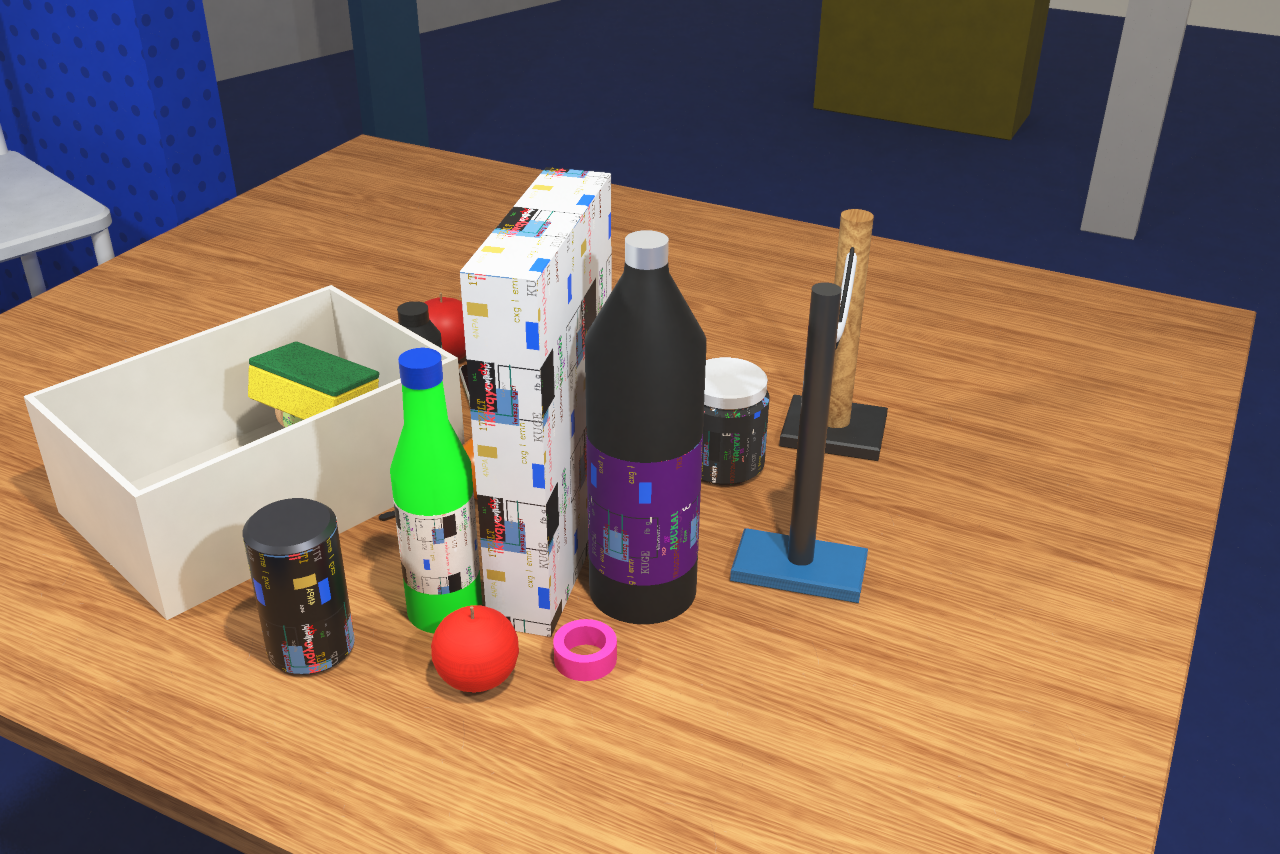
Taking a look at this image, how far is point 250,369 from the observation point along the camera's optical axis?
3.668 ft

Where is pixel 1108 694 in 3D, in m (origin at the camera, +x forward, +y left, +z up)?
(0.934, -0.348, -0.199)

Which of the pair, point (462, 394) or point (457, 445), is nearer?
point (457, 445)

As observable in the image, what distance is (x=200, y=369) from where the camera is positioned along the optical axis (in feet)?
3.784

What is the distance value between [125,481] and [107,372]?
18.2 centimetres

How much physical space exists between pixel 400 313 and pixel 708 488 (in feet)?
1.132

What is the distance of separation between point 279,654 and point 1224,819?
1.257 metres

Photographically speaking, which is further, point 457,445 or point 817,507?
point 817,507

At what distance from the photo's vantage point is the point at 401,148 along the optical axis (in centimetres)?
188.1

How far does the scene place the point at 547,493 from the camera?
91.2 cm

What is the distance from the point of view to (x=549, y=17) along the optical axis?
4.786 metres

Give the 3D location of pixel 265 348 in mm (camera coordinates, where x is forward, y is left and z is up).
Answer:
(1195, 356, 75)

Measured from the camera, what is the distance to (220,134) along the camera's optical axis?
2.346 metres

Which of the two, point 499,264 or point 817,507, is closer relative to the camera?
point 499,264

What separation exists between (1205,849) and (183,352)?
4.371 feet

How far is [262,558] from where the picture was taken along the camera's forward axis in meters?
0.883

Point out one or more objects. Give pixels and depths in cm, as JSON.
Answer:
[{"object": "bottle", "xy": [433, 499], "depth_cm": 91.5}]

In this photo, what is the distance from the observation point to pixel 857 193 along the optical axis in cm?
334.0
